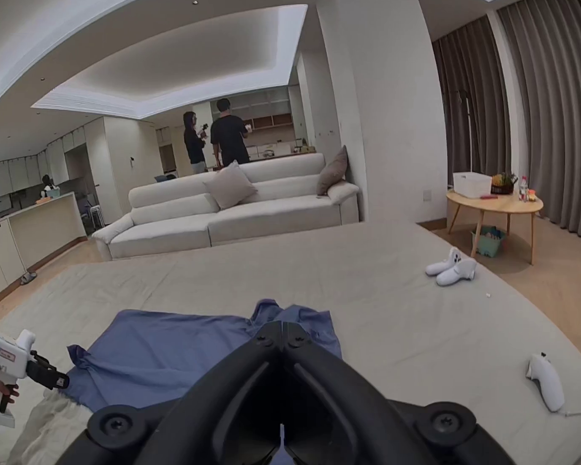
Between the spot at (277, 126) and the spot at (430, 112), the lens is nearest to the spot at (430, 112).
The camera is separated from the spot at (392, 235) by 0.9 m.
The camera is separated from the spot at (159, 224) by 2.3 m.
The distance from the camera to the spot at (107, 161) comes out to 4.0 m.
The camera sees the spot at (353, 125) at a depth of 1.8 m.
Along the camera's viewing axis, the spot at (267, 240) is 1.1 m out.
